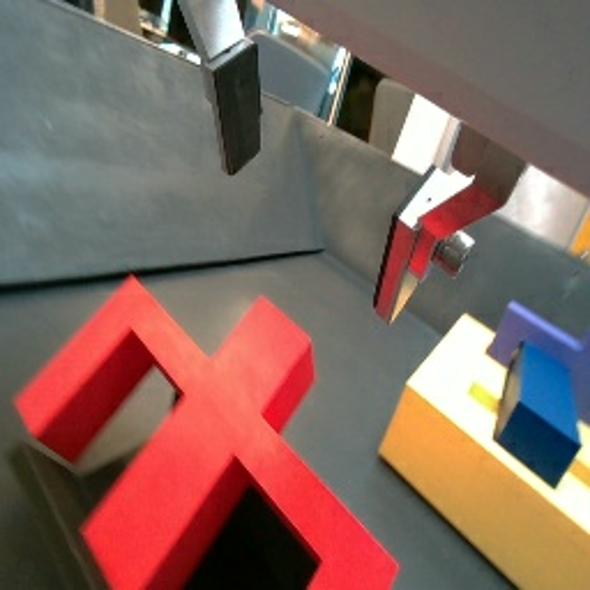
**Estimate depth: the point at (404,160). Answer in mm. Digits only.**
633

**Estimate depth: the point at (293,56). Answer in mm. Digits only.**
1048

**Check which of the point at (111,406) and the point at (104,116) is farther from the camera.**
point at (104,116)

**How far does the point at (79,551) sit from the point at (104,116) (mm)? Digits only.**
311

